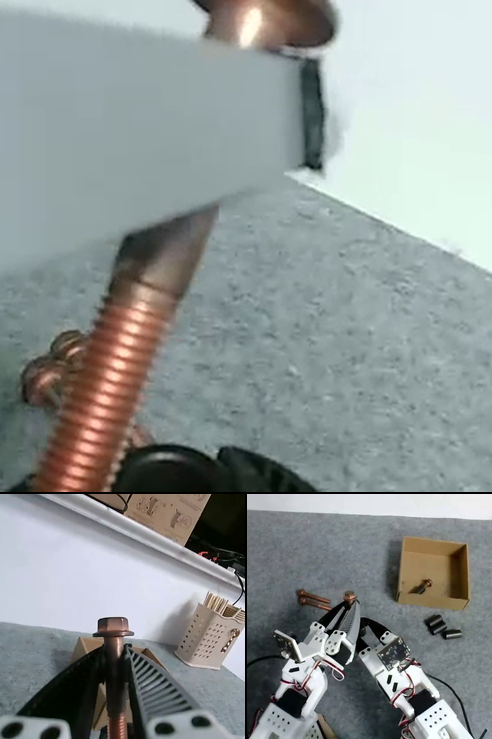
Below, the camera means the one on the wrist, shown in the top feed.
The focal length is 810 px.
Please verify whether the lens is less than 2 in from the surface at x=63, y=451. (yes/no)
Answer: No.
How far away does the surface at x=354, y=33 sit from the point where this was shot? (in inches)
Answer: The depth is 19.9 in.
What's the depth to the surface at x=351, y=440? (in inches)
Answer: Roughly 12.5 in.
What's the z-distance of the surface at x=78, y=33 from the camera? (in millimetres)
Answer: About 64 mm.
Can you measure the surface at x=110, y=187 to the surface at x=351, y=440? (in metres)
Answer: About 0.268 m apart.
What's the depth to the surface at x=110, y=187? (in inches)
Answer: The camera is 2.7 in from the surface at x=110, y=187.
